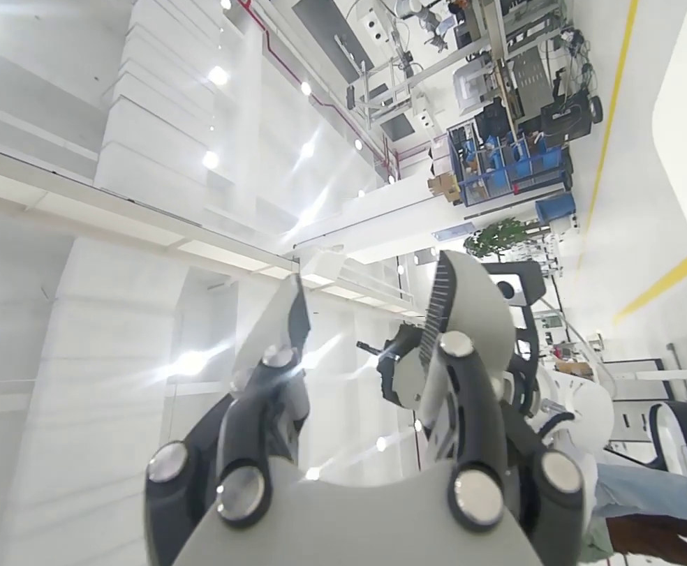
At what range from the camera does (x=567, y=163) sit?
3.85 metres

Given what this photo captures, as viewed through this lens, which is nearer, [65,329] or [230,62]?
[65,329]

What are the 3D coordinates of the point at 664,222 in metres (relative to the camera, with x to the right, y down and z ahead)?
(2.199, -0.413, 1.977)

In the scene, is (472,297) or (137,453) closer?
(472,297)

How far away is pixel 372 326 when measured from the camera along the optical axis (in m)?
7.24

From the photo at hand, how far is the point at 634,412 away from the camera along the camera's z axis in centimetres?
258.7

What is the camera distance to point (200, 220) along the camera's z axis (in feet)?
14.96

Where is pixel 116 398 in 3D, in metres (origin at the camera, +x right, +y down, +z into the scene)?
(-2.806, 1.437, 4.131)

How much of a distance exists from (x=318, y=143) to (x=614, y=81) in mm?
5726

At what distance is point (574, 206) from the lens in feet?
13.60

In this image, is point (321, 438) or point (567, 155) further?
point (321, 438)

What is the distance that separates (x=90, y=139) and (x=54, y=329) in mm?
2366

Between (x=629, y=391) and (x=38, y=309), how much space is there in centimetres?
621.4

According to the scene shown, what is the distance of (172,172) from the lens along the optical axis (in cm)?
433.4

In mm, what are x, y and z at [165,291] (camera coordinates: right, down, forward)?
(-2544, 109, 4654)

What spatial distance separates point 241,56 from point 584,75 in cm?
542.3

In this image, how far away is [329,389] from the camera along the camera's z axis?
18.223 ft

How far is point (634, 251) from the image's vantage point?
2.58 m

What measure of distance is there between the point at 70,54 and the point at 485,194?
5733 millimetres

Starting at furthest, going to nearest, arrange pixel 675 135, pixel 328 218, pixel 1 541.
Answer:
pixel 328 218, pixel 1 541, pixel 675 135

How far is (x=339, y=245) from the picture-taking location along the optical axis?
581.6cm

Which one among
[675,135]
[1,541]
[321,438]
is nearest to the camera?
[675,135]

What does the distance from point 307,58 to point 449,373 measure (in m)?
8.04
